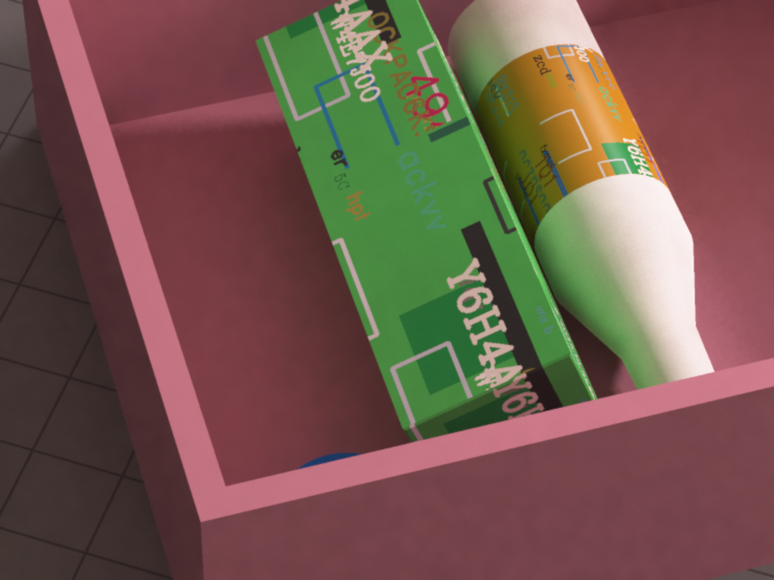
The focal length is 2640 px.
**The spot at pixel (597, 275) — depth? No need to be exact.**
104 cm

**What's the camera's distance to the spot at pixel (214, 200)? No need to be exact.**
112 cm

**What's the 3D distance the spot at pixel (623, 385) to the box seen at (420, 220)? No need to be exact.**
12 cm

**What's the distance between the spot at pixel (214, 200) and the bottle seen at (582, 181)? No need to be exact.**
17 cm

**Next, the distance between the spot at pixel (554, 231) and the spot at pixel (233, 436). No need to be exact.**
15 cm

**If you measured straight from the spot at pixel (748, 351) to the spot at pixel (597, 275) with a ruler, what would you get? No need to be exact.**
8 cm

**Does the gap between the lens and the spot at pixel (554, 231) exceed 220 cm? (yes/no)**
No

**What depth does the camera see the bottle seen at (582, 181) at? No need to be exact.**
105 cm

